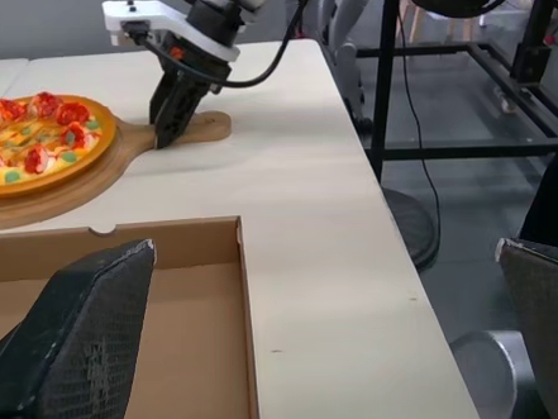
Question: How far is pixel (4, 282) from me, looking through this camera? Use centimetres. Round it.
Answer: 35 cm

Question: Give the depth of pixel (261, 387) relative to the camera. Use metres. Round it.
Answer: 0.28 m

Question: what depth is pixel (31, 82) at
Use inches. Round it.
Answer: 25 in

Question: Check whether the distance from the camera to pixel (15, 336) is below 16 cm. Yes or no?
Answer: Yes

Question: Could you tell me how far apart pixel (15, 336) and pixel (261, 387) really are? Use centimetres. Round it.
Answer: 24 cm

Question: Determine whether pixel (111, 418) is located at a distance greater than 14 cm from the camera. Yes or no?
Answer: No

